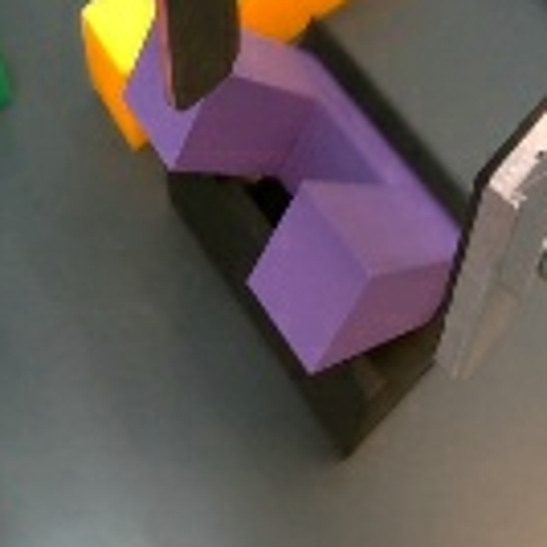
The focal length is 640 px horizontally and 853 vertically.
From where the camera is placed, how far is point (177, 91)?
164mm

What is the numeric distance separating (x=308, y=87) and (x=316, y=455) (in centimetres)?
10.9

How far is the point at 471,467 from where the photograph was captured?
254mm

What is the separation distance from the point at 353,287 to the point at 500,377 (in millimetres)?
123

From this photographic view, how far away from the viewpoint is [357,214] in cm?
19.6

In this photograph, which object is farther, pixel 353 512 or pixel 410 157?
pixel 410 157

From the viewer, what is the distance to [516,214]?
102mm

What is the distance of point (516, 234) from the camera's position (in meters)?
0.106

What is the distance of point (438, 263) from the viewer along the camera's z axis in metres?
0.221

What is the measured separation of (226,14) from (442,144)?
0.184m

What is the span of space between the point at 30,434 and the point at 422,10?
25.9 cm

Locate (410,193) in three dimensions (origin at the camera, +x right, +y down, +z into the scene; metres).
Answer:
(0.053, -0.023, 0.250)

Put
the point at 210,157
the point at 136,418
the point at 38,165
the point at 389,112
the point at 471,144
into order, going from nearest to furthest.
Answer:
the point at 210,157, the point at 136,418, the point at 389,112, the point at 38,165, the point at 471,144

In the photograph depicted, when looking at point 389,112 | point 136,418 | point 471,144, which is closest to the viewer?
point 136,418

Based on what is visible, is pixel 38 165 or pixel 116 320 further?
pixel 38 165

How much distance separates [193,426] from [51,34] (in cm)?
17.6

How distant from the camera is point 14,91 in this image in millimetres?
313

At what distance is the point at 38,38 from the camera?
0.328 metres

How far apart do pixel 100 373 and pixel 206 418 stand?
0.150 feet

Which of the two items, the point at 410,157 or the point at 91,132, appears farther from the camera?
the point at 91,132

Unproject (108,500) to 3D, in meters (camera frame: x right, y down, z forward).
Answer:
(-0.063, 0.065, 0.239)

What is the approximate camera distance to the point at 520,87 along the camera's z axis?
33.8 centimetres

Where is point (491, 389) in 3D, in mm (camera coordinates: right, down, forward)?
(93, 37, 268)
